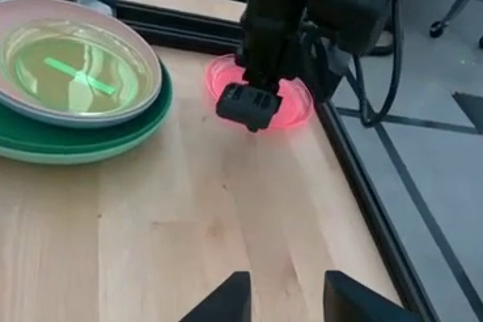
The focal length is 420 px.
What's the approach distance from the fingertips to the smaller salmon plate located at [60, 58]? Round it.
15 inches.
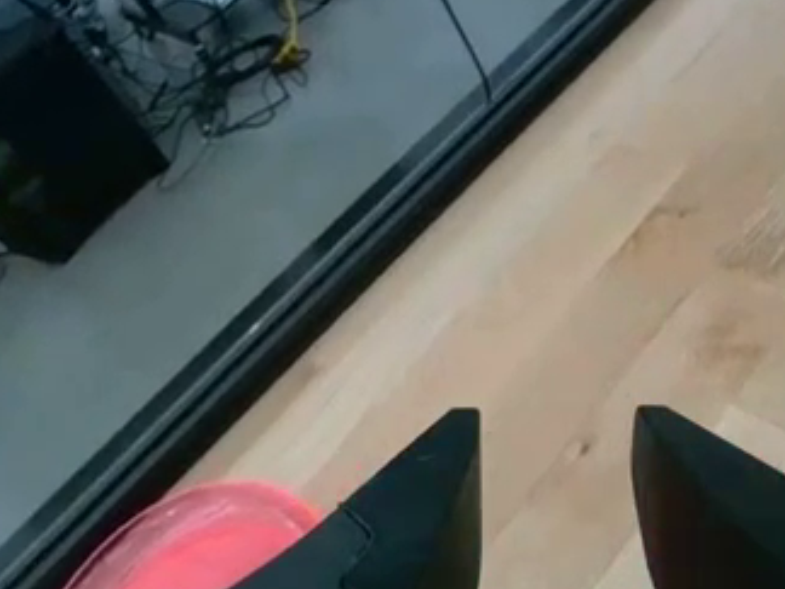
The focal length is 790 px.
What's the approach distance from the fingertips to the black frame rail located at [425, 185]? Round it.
14 inches.
